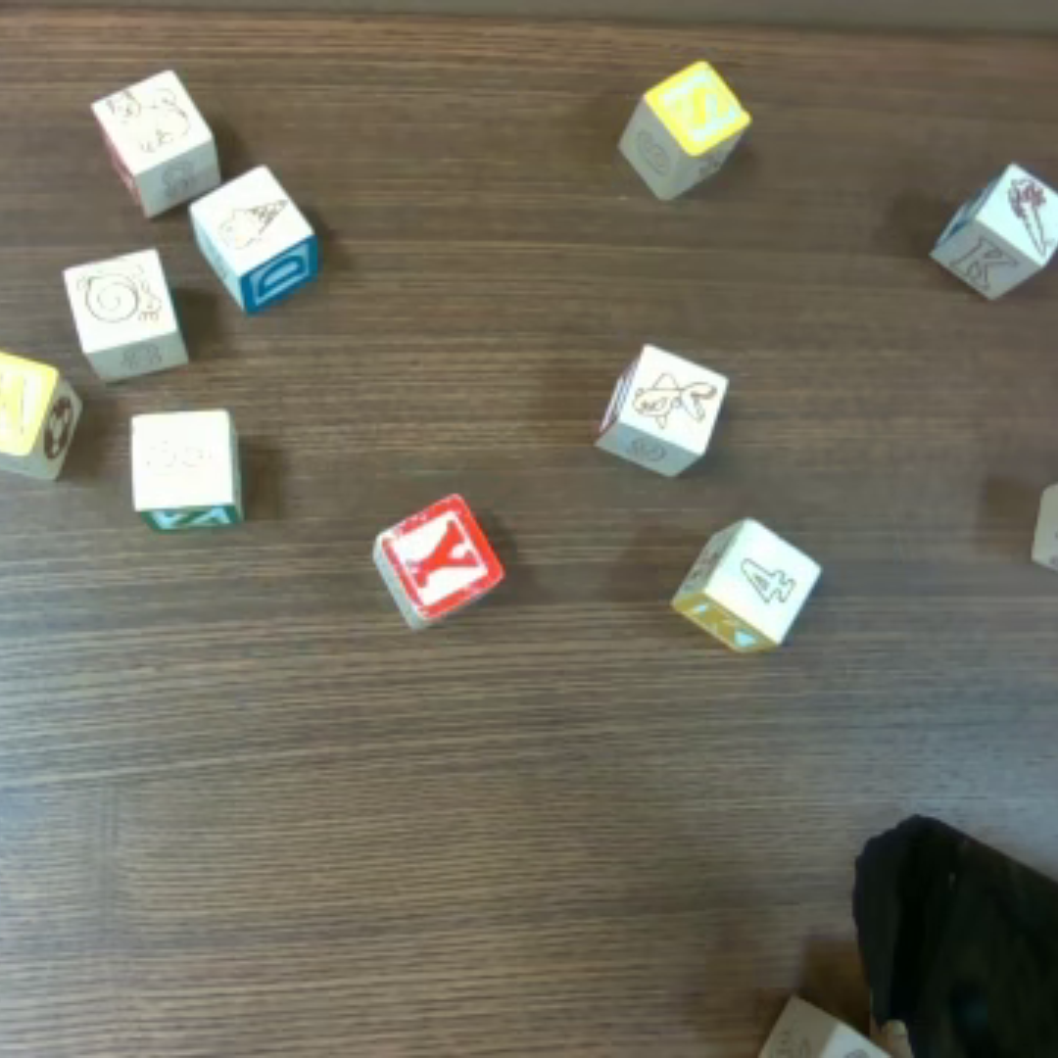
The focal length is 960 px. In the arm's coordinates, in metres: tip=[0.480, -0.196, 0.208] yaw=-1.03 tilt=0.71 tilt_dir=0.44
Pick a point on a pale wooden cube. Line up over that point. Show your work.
Pale wooden cube: pixel (1006, 230)
Going straight down, the gripper lands at: (359, 803)
Gap right in the image: about 0.224 m
Gap up in the image: about 0.199 m
Image right, in the arm's axes = (cos(yaw), sin(yaw)) = (cos(-1.03), sin(-1.03)) = (0.515, -0.857)
Image up, in the arm's axes = (-sin(yaw), cos(yaw)) = (0.857, 0.515)
Move = gap right * image right + gap up * image up = 0.224 * (0.515, -0.857) + 0.199 * (0.857, 0.515) = (0.286, -0.089) m
New position = tip + move = (0.480, -0.196) + (0.286, -0.089) = (0.766, -0.285) m
Distance to move = sqrt(0.286^2 + (-0.089)^2) = 0.300 m
Already lined up (within 0.02 m)? 0.300 >= 0.02, so no
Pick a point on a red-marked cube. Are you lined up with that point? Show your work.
Red-marked cube: pixel (433, 553)
Going straight down, the gripper lands at: (359, 803)
Gap right in the image: about 0.020 m
Gap up in the image: about 0.074 m
Image right, in the arm's axes = (cos(yaw), sin(yaw)) = (cos(-1.03), sin(-1.03)) = (0.515, -0.857)
Image up, in the arm's axes = (-sin(yaw), cos(yaw)) = (0.857, 0.515)
Move = gap right * image right + gap up * image up = 0.020 * (0.515, -0.857) + 0.074 * (0.857, 0.515) = (0.074, 0.021) m
New position = tip + move = (0.480, -0.196) + (0.074, 0.021) = (0.554, -0.175) m
Distance to move = sqrt(0.074^2 + 0.021^2) = 0.077 m
Lined up (within 0.02 m)? 0.077 >= 0.02, so no
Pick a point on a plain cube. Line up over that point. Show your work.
Plain cube: pixel (257, 239)
Going straight down, the gripper lands at: (359, 803)
Gap right in the image: about -0.039 m
Gap up in the image: about 0.176 m
Image right, in the arm's axes = (cos(yaw), sin(yaw)) = (cos(-1.03), sin(-1.03)) = (0.515, -0.857)
Image up, in the arm's axes = (-sin(yaw), cos(yaw)) = (0.857, 0.515)
Move = gap right * image right + gap up * image up = -0.039 * (0.515, -0.857) + 0.176 * (0.857, 0.515) = (0.131, 0.124) m
New position = tip + move = (0.480, -0.196) + (0.131, 0.124) = (0.611, -0.072) m
Distance to move = sqrt(0.131^2 + 0.124^2) = 0.180 m
Already lined up (within 0.02 m)? 0.180 >= 0.02, so no
